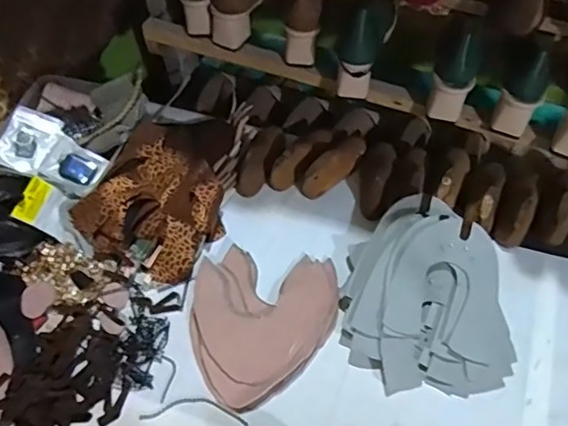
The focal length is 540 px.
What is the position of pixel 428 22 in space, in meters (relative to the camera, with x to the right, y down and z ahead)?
(0.304, -0.399, 1.120)

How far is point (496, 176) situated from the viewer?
79.0 centimetres

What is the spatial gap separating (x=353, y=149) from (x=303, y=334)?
1.015 feet

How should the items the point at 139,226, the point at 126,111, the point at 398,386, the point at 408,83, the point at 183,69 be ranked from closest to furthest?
the point at 398,386 < the point at 139,226 < the point at 126,111 < the point at 183,69 < the point at 408,83

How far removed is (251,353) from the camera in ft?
2.28

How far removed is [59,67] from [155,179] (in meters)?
0.41

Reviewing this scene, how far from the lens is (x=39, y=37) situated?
95.6 centimetres

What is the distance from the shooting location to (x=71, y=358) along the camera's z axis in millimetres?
704

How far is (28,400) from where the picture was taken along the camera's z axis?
2.124 feet

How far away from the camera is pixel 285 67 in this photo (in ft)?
2.77

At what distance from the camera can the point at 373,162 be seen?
2.710 feet

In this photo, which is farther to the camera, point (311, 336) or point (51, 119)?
point (51, 119)

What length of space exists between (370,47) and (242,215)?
308 mm

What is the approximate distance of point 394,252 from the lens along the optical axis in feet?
2.33

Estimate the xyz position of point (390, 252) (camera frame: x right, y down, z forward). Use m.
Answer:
(0.142, 0.053, 0.712)

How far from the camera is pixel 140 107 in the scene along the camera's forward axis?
848 mm

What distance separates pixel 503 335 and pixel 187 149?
0.51 metres

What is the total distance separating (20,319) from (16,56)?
0.47 metres

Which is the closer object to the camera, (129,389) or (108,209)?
(129,389)

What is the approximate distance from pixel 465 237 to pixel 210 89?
0.56 meters

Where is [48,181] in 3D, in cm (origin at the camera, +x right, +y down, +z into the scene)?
(-34.9, -4.7, 80.2)

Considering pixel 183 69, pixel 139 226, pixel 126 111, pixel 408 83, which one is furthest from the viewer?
pixel 408 83

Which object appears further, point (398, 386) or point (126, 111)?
point (126, 111)
